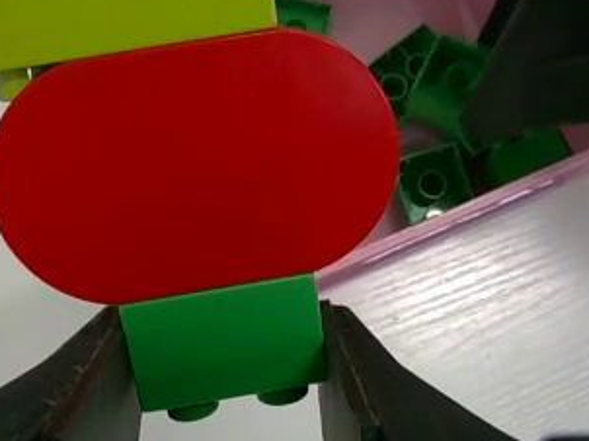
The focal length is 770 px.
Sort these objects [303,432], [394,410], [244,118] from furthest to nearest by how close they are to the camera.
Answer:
[303,432] > [244,118] > [394,410]

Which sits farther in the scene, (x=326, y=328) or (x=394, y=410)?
(x=326, y=328)

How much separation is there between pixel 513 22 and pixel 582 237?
15.9 centimetres

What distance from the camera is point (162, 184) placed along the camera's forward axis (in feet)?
0.374

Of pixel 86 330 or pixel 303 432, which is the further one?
pixel 303 432

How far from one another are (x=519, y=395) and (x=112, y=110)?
0.965ft

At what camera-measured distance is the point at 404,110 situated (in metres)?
0.362

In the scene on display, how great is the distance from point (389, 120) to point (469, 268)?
0.866 feet

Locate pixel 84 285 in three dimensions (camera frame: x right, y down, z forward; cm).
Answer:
(-3.3, 1.0, 11.7)

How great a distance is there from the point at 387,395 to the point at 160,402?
0.161 feet

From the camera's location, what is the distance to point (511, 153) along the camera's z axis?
13.59 inches

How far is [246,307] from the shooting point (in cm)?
12.4

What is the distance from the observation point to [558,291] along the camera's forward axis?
0.364 meters

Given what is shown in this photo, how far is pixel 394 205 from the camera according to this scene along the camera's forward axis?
369 mm

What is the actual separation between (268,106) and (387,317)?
0.262 metres

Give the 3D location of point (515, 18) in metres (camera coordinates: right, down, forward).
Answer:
(0.069, -0.063, 0.242)

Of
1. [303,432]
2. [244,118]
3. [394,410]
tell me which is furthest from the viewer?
[303,432]

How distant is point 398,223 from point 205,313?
25.2 centimetres

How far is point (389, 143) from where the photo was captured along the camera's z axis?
0.379ft

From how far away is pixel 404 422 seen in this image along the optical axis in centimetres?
8.7

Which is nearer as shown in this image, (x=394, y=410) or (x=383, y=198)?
(x=394, y=410)

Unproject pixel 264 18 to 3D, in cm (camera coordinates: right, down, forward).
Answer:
(-0.4, -2.9, 10.9)

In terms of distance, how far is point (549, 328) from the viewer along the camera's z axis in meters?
0.361
